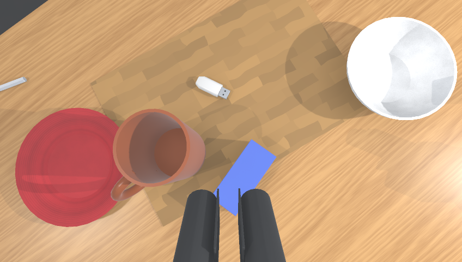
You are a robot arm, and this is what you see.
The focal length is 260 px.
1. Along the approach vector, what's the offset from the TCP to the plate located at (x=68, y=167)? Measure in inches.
8.0
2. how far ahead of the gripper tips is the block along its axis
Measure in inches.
6.5
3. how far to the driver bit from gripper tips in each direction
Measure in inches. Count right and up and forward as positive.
(-11.4, 0.0, 10.2)
